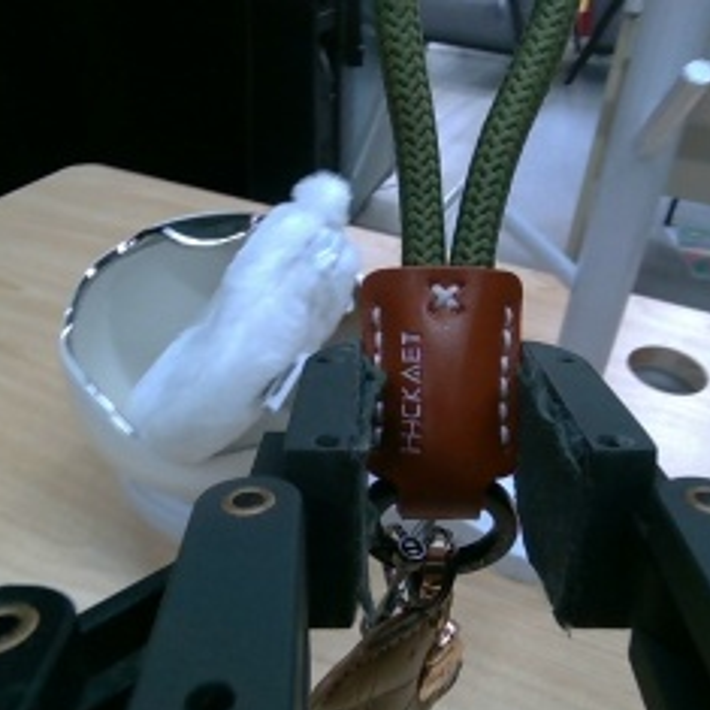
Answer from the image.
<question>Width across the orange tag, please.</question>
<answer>~1.9 centimeters</answer>
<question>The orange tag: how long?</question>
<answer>~3.6 centimeters</answer>
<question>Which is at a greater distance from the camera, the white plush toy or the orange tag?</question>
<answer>The white plush toy</answer>
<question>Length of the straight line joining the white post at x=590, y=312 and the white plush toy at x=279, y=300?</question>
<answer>~10.8 centimeters</answer>
